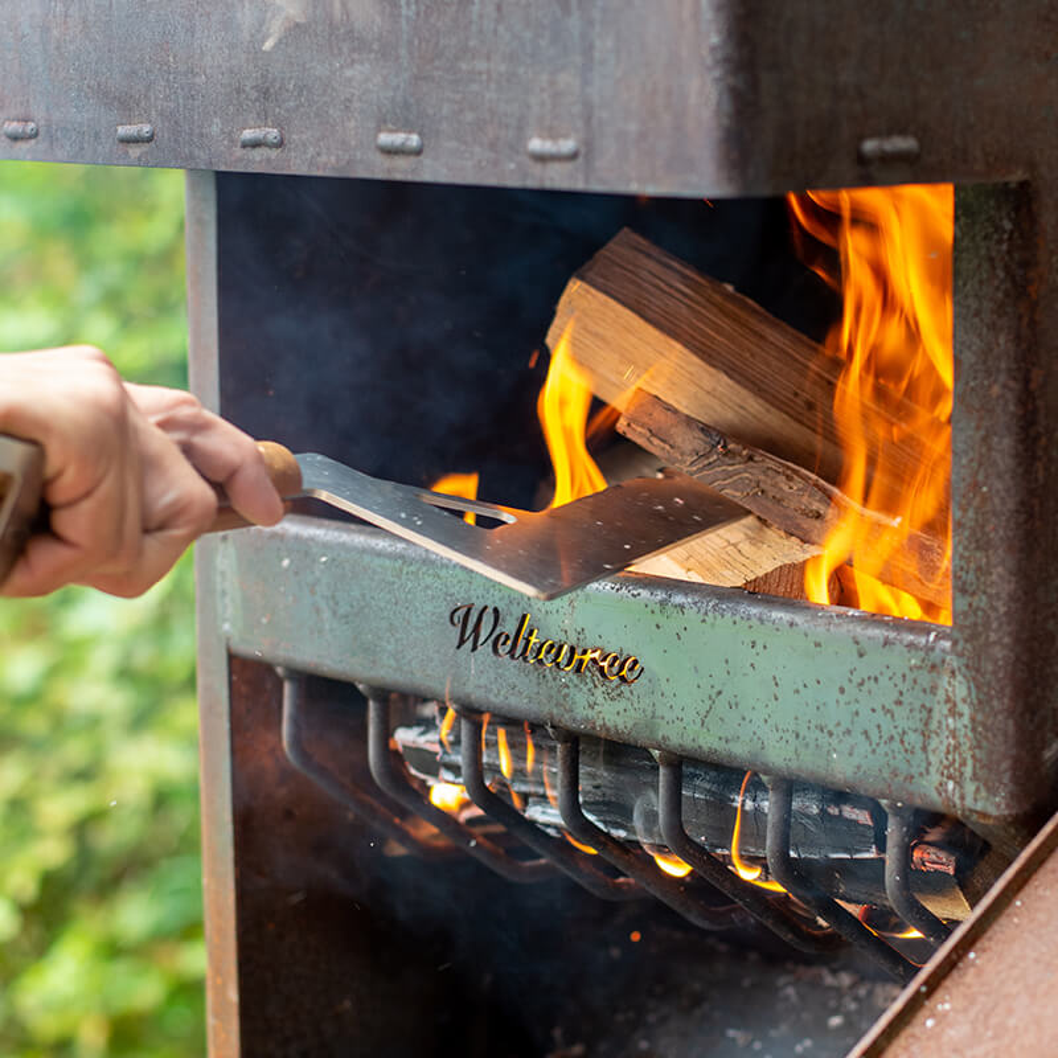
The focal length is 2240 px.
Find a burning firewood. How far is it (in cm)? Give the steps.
Location: (734, 401)
Edge pixels: (579, 274), (948, 575)
Span in pixels = √((948 - 579)² + (575 - 274)²) = 476 px
True span ≈ 22.0 cm
Depth = focal length · true span / span in pixels = 2240 · 22.0 / 476 = 103.5 cm
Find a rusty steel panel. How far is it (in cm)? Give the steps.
Location: (650, 697)
Edge pixels: (221, 581), (967, 729)
Span in pixels = √((967 - 221)² + (729 - 581)²) = 761 px
True span ≈ 33.6 cm
Depth = focal length · true span / span in pixels = 2240 · 33.6 / 761 = 98.9 cm
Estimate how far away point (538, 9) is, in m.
0.834
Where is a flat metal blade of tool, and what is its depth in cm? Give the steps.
Location: (528, 533)
Edge pixels: (302, 493), (742, 513)
Span in pixels = √((742 - 302)² + (513 - 493)²) = 440 px
True span ≈ 18.7 cm
Depth = focal length · true span / span in pixels = 2240 · 18.7 / 440 = 95.2 cm
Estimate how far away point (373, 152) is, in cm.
90.1
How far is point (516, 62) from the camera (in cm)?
84.3
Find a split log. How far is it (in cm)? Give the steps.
Location: (706, 808)
Edge pixels: (393, 737), (960, 872)
Span in pixels = √((960 - 393)² + (872 - 737)²) = 583 px
True span ≈ 27.6 cm
Depth = focal length · true span / span in pixels = 2240 · 27.6 / 583 = 106.0 cm
